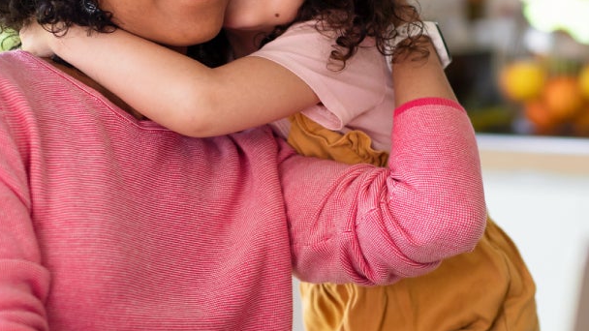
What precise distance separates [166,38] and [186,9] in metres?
0.04

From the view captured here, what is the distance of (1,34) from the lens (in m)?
1.36

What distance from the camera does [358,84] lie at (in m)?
1.33

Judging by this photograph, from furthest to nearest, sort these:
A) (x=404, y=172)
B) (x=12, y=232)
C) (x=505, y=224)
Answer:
(x=505, y=224)
(x=404, y=172)
(x=12, y=232)

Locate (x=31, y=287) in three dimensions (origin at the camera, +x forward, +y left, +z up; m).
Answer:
(1.03, 0.22, -0.10)

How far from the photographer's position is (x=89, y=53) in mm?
1164

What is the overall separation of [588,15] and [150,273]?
231 cm

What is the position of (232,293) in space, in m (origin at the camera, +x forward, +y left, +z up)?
(1.19, 0.06, -0.13)

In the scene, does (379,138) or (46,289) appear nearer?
(46,289)

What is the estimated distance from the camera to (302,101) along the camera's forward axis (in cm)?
127

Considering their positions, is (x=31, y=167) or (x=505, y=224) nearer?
(x=31, y=167)

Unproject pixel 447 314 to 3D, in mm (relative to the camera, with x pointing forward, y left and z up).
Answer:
(1357, -174, -169)

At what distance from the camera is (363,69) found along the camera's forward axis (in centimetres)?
135

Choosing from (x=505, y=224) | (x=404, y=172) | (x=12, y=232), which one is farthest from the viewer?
(x=505, y=224)

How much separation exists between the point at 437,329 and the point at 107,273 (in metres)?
0.43

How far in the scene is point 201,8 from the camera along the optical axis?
118 cm

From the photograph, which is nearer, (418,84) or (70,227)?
(70,227)

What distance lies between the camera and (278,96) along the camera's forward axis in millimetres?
1235

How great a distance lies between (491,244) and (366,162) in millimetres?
181

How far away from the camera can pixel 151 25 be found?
3.90ft

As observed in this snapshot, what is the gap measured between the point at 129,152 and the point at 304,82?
8.4 inches

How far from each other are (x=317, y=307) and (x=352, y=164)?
7.8 inches

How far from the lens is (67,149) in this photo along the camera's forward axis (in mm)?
1100
